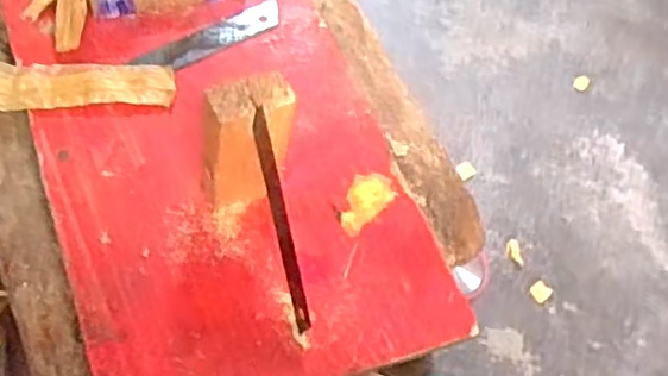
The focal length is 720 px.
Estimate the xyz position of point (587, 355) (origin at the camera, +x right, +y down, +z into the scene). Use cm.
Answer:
(27.9, 18.4, 82.6)

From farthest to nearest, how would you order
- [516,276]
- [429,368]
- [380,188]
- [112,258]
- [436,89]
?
[436,89]
[516,276]
[429,368]
[380,188]
[112,258]

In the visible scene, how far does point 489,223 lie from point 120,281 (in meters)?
0.648

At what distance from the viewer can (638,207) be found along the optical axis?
947mm

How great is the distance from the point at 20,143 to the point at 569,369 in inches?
26.01

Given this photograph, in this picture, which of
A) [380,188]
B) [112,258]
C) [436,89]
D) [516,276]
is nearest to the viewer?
[112,258]

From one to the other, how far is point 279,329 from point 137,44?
0.174 metres

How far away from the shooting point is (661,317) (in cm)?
87.4

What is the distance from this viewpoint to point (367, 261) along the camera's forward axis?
339mm

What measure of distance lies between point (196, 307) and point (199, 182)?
0.207ft

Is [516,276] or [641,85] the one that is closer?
[516,276]

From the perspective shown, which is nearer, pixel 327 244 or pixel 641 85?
pixel 327 244

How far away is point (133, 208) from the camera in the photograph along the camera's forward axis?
0.329 m

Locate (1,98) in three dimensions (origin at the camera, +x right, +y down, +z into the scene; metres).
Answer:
(-0.166, -0.045, 0.343)

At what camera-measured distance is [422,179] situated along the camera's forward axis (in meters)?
0.383

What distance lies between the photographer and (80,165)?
0.336m

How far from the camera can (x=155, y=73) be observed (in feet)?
1.212

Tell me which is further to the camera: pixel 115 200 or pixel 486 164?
pixel 486 164

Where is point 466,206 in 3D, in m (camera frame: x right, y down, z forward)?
(0.067, 0.009, 0.376)

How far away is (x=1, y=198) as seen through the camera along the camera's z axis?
0.334m

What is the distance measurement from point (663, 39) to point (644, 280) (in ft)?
1.337

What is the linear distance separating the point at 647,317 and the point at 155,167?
27.93 inches

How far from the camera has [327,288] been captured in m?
0.328
